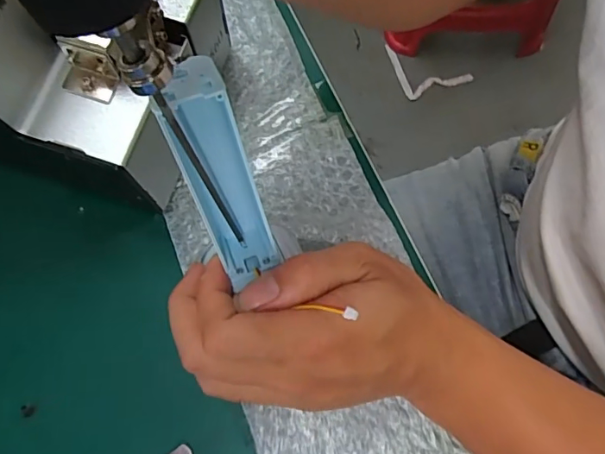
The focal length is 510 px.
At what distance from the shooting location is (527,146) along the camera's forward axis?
469mm

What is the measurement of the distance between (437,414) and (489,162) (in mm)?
300

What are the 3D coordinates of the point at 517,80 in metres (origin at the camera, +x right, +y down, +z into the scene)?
(0.492, -0.335, 1.159)

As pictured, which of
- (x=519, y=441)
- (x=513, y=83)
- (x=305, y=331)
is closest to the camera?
(x=305, y=331)

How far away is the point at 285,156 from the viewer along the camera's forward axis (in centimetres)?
32.2

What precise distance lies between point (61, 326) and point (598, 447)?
0.289 metres

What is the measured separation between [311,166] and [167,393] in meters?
0.159

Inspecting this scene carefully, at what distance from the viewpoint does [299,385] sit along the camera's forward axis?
0.723 ft

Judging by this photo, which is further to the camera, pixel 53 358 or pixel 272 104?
pixel 272 104

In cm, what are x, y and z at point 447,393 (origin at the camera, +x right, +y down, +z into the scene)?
(7.0, 8.0, 24.3)

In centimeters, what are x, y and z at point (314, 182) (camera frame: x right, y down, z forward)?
(0.8, -2.8, 31.6)

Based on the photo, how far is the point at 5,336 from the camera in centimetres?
29.7

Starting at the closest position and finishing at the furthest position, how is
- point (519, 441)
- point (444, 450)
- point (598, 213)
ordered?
point (519, 441)
point (444, 450)
point (598, 213)

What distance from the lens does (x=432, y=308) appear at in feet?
0.808

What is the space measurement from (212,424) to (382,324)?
12.6cm

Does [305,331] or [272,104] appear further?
[272,104]

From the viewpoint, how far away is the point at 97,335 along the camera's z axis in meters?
0.298

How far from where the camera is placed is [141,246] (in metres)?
0.308

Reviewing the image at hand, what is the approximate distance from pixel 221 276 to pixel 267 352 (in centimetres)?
4.0

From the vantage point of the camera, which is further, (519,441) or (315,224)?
(315,224)

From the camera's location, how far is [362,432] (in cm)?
27.6

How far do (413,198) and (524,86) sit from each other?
851mm

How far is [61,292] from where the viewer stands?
0.305 meters
